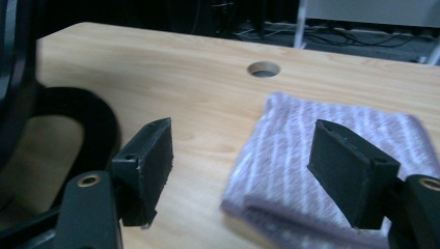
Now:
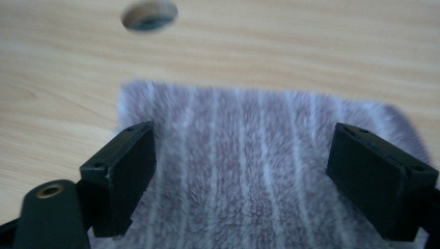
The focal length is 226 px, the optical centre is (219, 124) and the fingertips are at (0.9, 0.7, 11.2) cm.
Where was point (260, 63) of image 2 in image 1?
[334, 97]
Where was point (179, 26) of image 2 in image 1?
[282, 76]
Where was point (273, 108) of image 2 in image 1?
[344, 110]
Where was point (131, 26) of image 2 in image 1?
[252, 74]
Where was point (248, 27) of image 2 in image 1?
[324, 79]
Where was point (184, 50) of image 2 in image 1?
[286, 87]
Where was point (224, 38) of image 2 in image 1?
[310, 84]
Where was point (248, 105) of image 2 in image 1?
[331, 109]
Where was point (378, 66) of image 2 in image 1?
[409, 105]
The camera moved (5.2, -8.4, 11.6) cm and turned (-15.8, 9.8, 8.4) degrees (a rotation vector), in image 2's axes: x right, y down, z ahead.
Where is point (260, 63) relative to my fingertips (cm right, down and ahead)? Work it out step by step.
Match in image 1: (334, 97)
Lens distortion: small
With the camera's turn undone = (334, 97) rotated by (15.8, -9.8, -8.4) degrees = (286, 20)
Disparity in y = 20 - 63 = -43 px
Pixels from centre = 20 - 124 = -104 px
Depth = (focal length × move down - pixels from centre × move ahead) / disparity = (226 × (-8.4) - (-104) × 11.6) / (-43) = (-1898.4 - (-1206.4)) / (-43) = -692 / (-43) = 16.1 cm
Right of the camera = (x - centre x) × depth / focal length = (260 - 219) × 16.1 / 226 = 2.9 cm
Down from the camera = (y - centre y) × depth / focal length = (63 - 124) × 16.1 / 226 = -4.3 cm
Offset = (right, down, depth) - fingertips = (2.9, -4.3, 16.1) - (0.9, 0.7, 11.2) = (2.0, -5.0, 4.9) cm
Would the fingertips close on that exact spot? no
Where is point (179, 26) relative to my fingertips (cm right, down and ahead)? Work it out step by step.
Match in image 1: (282, 76)
Lens distortion: small
With the camera's turn undone = (282, 76) rotated by (15.8, -9.8, -8.4) degrees = (233, 1)
Disparity in x = 233 - 179 = 54 px
Pixels from centre = 233 - 219 = 14 px
Depth = (focal length × move right - pixels from centre × move ahead) / disparity = (226 × 5.2 - 14 × 11.6) / 54 = (1175.2 - 162.4) / 54 = 1012.8 / 54 = 18.8 cm
Right of the camera = (x - centre x) × depth / focal length = (179 - 219) × 18.8 / 226 = -3.3 cm
Down from the camera = (y - centre y) × depth / focal length = (26 - 124) × 18.8 / 226 = -8.2 cm
Offset = (right, down, depth) - fingertips = (-3.3, -8.2, 18.8) - (0.9, 0.7, 11.2) = (-4.2, -8.9, 7.6) cm
Would the fingertips close on that exact spot? no
